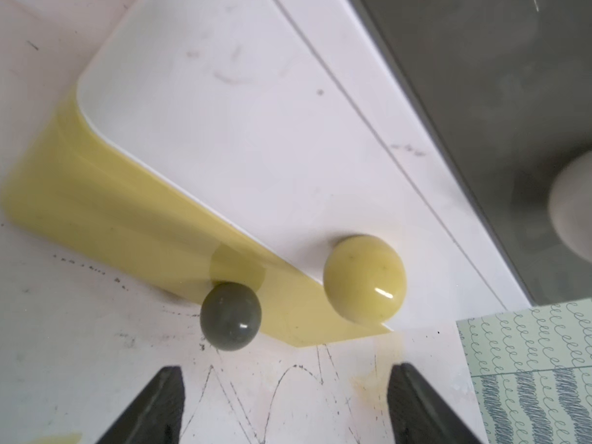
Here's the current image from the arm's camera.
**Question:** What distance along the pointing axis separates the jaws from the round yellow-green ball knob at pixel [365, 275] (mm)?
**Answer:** 21 millimeters.

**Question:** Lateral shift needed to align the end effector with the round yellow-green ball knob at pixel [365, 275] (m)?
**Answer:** 0.025 meters to the right.

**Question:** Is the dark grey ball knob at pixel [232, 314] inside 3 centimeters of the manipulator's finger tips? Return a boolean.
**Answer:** False

